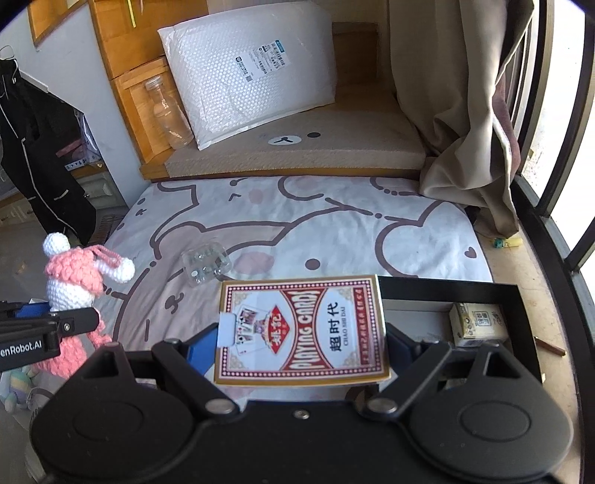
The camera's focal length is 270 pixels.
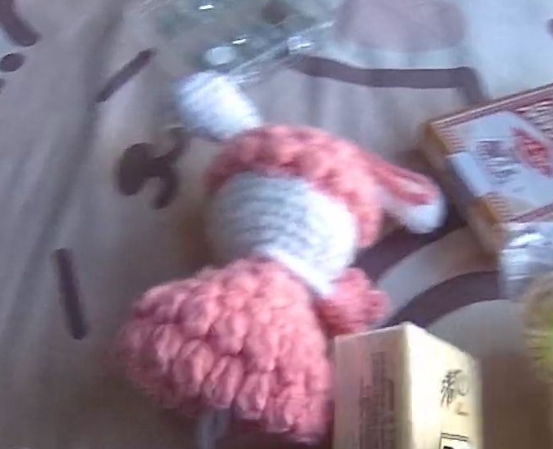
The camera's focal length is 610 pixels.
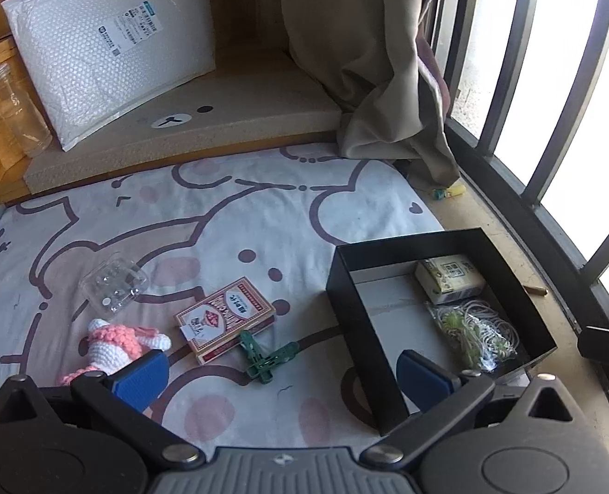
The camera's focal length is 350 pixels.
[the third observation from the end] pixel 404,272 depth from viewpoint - 37.5cm.
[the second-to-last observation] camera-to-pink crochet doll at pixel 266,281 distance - 16.2cm.
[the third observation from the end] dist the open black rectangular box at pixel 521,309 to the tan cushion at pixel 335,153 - 40.7cm.
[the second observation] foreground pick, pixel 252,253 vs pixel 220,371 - Pixel 220,371.
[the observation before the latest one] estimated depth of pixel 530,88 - 23.1cm.
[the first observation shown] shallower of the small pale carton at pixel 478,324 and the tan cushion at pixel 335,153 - The small pale carton.
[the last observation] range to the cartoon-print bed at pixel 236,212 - 46.0cm.
